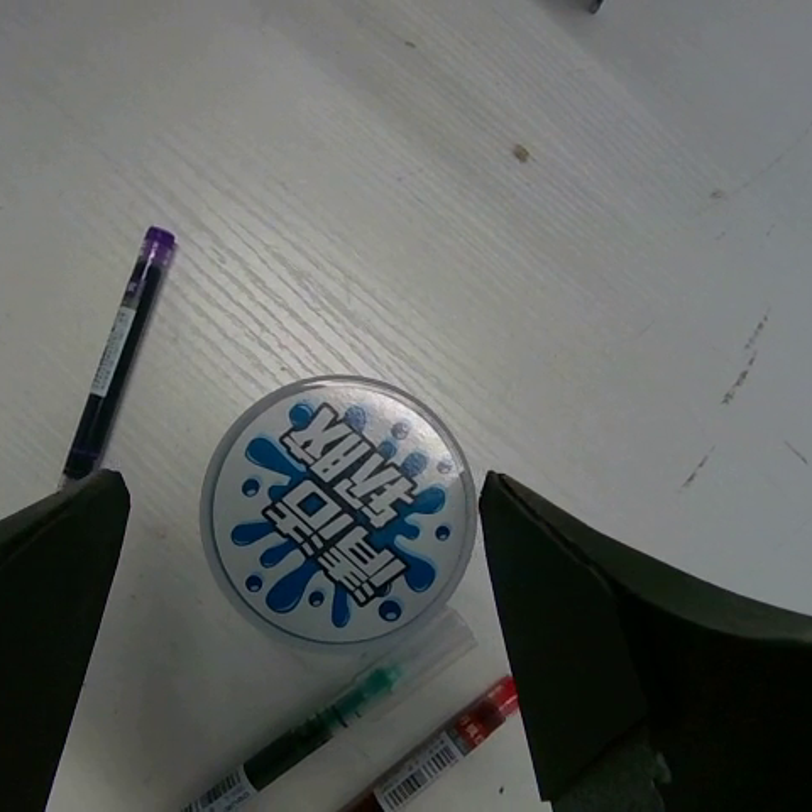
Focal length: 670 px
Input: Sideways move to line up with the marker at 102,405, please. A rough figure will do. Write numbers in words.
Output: Left: seven centimetres.
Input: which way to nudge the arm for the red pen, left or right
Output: Right.
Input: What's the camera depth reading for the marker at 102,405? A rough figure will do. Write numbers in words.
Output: Twenty-one centimetres.
